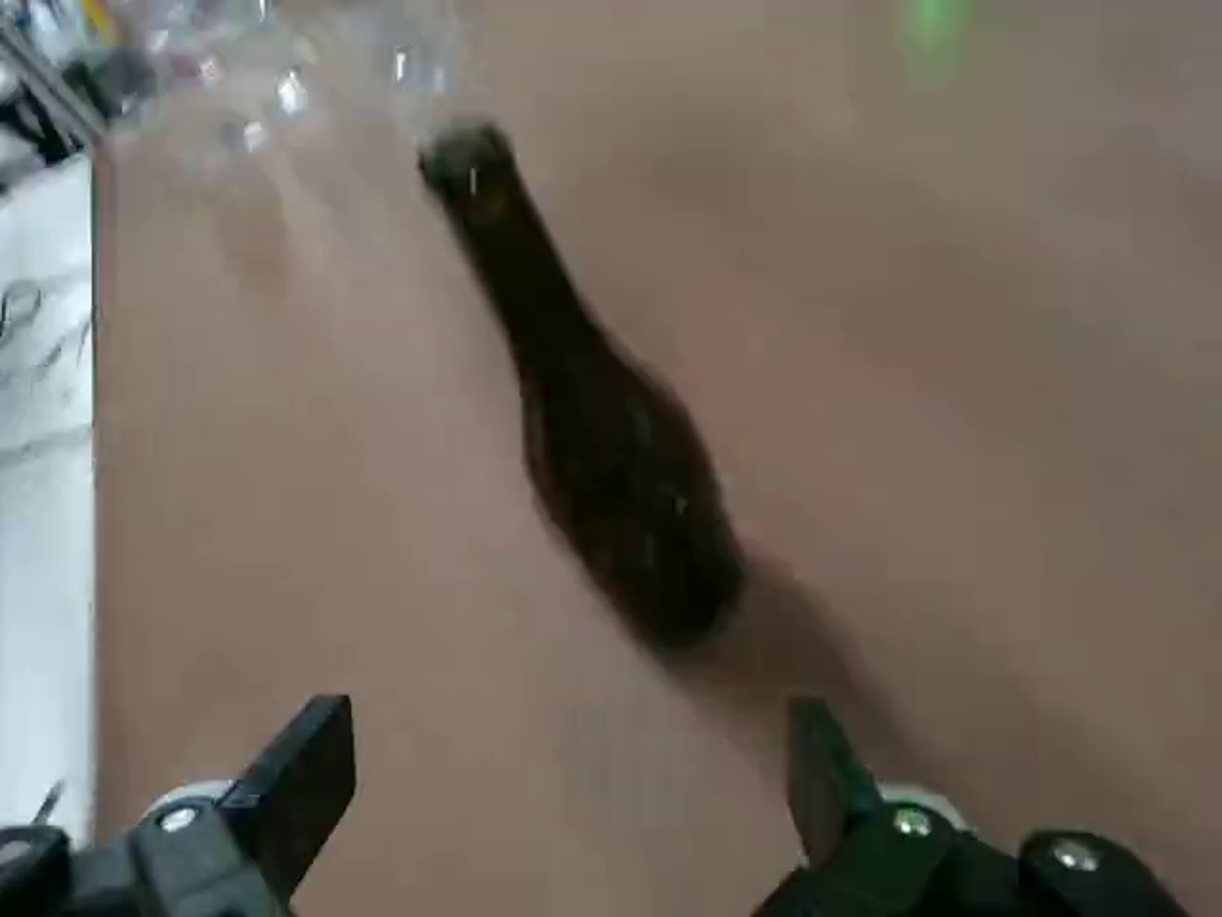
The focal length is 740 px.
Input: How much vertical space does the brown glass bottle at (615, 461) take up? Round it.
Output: 29 centimetres.
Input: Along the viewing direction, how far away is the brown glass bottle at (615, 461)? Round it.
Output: 32 centimetres.
